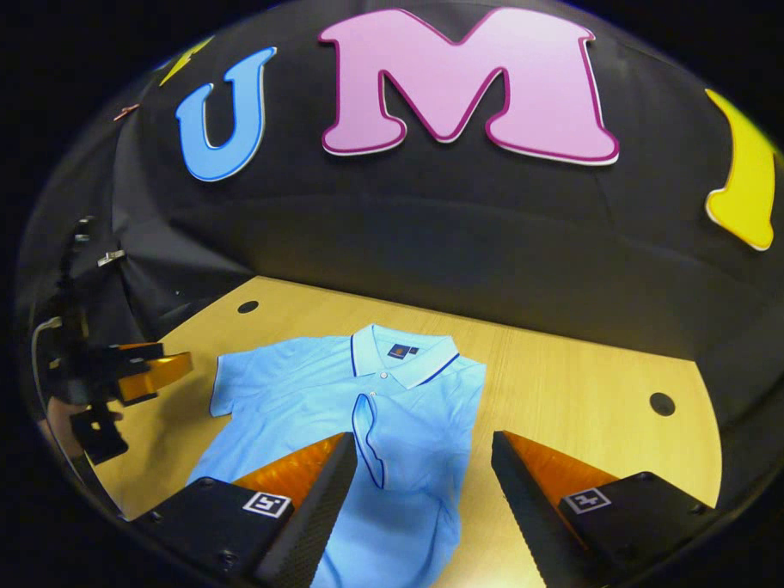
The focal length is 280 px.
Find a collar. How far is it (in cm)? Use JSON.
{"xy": [420, 368], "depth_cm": 39.1}
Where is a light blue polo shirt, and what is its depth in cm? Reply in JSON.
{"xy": [382, 383], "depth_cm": 37.0}
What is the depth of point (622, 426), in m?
0.268
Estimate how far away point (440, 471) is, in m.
0.250
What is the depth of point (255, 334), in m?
0.478
